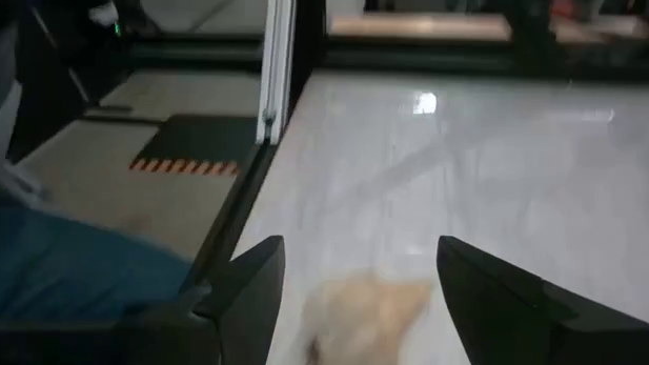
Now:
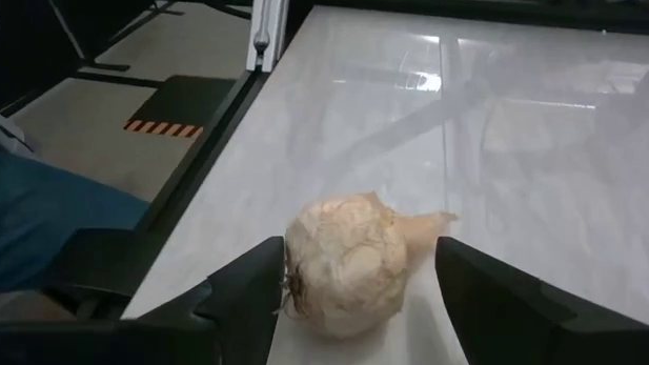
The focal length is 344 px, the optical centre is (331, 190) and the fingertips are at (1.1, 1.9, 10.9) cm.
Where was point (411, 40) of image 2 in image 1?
[402, 101]
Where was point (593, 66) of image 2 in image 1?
[563, 116]
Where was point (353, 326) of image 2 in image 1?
out of view
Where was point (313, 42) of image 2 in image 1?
[316, 111]
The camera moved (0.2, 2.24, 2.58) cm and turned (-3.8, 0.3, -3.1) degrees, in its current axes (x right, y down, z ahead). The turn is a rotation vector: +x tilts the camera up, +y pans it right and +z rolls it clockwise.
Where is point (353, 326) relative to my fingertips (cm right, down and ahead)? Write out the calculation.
Same point in image 1: out of view, so can't triangulate
Depth by eye ≈ 9.0 cm
Right of the camera = (x - centre x) · depth / focal length = (353 - 331) · 9.0 / 344 = 0.6 cm
Down from the camera = (y - centre y) · depth / focal length = (326 - 190) · 9.0 / 344 = 3.6 cm
From the fingertips = (right, down, depth) - fingertips = (0.6, 3.6, 9.0) - (1.1, 1.9, 10.9) = (-0.5, 1.7, -1.9) cm
Would the fingertips close on that exact spot? yes
